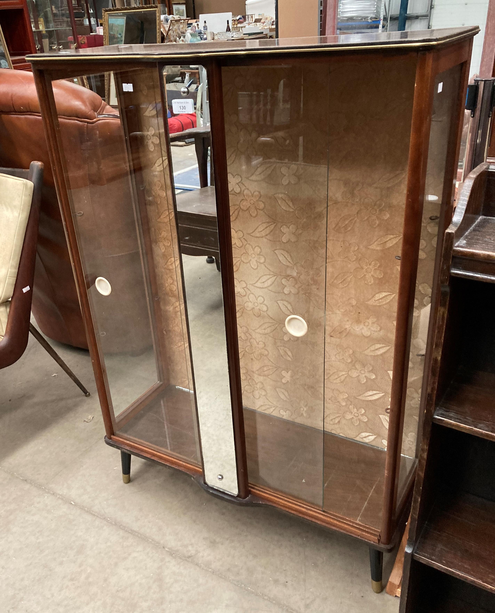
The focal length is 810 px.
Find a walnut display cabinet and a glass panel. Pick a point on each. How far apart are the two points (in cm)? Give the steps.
Walnut display cabinet: at (287, 263), depth ≈ 182.3 cm
Glass panel: at (318, 270), depth ≈ 180.5 cm
Difference across the image ≈ 7.0 cm
Depth difference = 182.3 − 180.5 = 1.8 cm
Straight-line distance = √(difference across the image² + depth difference²) = √(7.0² + 1.8²) = 7.2 cm
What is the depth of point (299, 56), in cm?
141.3
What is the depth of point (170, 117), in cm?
167.1
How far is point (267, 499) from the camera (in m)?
1.88
